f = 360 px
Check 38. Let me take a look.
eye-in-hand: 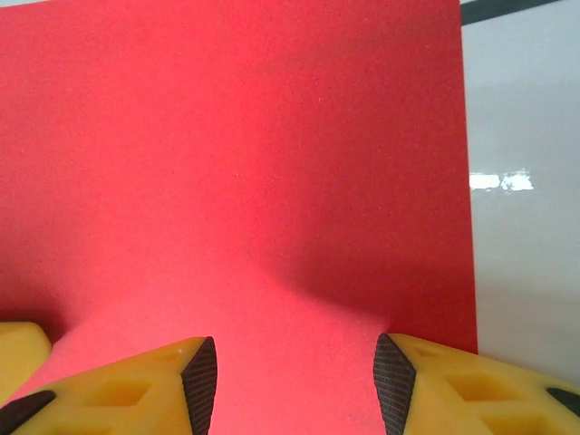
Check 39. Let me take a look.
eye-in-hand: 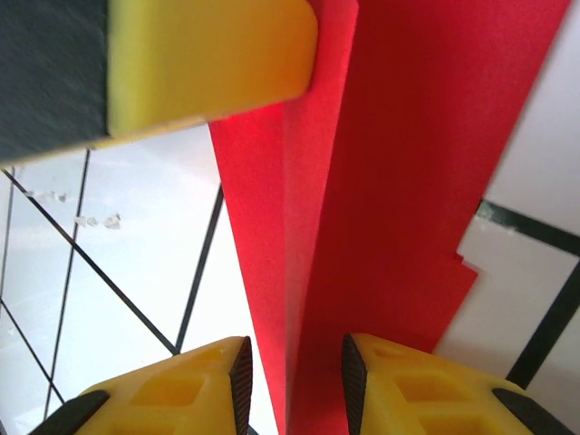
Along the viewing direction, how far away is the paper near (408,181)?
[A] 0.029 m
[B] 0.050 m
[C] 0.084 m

[C] 0.084 m

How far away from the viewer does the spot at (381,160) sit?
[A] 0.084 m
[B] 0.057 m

[A] 0.084 m

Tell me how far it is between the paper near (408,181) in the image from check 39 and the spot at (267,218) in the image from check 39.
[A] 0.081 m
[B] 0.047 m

[B] 0.047 m

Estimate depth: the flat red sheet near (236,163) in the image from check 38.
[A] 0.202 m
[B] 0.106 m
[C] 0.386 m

[B] 0.106 m

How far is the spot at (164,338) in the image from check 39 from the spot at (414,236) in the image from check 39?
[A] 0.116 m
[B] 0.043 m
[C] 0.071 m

[A] 0.116 m

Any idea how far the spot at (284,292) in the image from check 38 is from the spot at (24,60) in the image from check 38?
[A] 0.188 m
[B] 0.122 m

[B] 0.122 m

